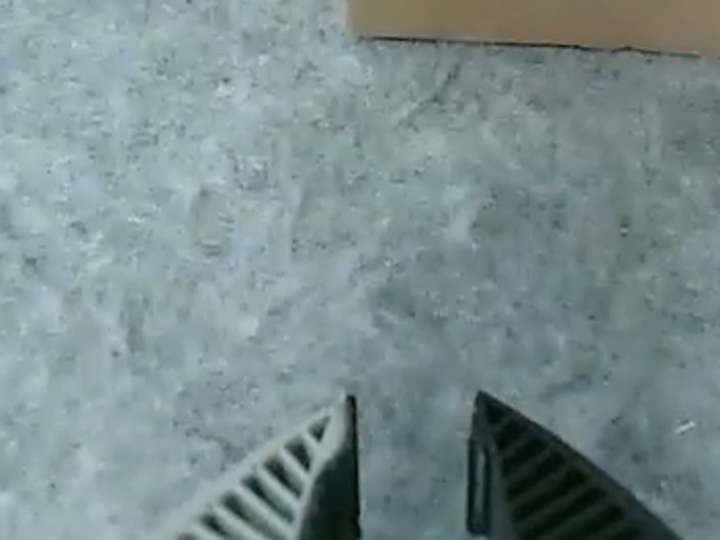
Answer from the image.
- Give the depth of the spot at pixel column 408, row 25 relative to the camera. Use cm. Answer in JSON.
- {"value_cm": 18.9}
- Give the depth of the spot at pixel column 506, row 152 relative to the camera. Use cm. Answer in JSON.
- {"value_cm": 17.8}
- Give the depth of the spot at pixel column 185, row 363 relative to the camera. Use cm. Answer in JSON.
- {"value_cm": 16.7}
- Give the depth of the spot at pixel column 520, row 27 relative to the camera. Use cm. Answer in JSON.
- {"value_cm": 18.9}
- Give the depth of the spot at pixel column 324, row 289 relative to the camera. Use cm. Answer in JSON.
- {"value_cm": 17.0}
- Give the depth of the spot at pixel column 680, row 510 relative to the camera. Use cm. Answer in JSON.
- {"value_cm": 15.2}
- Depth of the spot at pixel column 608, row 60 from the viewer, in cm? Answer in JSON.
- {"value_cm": 18.4}
